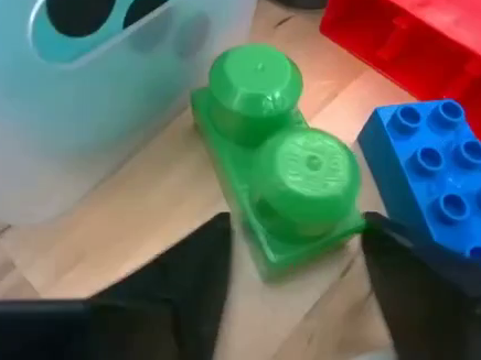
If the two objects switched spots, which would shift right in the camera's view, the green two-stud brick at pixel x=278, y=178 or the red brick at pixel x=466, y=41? the green two-stud brick
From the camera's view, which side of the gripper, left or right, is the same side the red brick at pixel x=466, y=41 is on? right
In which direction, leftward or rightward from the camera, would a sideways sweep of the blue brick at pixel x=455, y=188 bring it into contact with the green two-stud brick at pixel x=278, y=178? leftward
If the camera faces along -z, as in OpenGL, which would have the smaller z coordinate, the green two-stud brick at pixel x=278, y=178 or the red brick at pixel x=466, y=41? the red brick
